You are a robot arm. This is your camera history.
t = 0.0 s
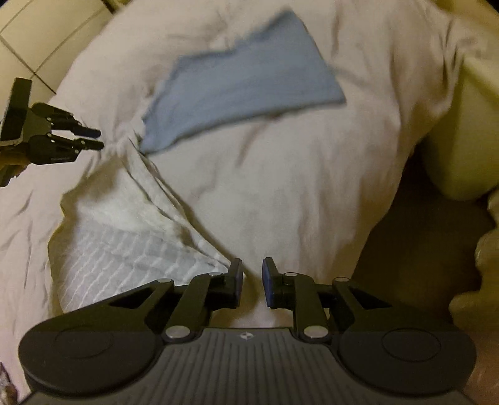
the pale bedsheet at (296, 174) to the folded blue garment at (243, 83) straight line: 6.2 inches
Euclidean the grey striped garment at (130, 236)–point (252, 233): 6.6 inches
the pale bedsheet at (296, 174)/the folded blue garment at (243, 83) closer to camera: the pale bedsheet
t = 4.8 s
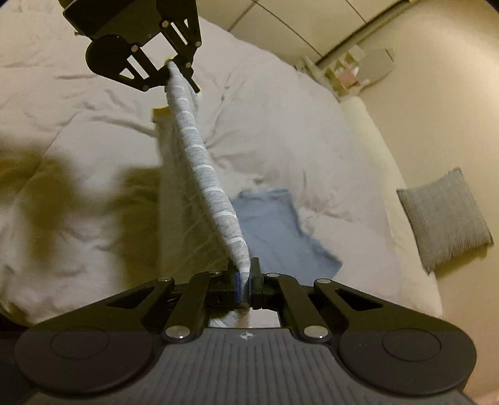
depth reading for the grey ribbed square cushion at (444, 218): 28.3 inches
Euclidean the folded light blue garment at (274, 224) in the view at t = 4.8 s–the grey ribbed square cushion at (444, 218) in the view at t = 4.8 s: 30.2 inches
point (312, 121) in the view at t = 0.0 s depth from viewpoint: 9.5 inches
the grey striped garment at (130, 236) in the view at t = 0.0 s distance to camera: 10.9 inches
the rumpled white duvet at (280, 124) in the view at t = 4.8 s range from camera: 27.3 inches
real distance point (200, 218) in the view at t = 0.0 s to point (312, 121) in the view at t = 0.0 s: 6.6 inches
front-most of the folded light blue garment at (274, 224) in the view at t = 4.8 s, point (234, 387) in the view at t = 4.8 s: point (234, 387) in the view at t = 4.8 s
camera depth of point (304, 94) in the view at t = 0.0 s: 9.7 inches
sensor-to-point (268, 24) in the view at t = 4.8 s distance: 56.0 inches
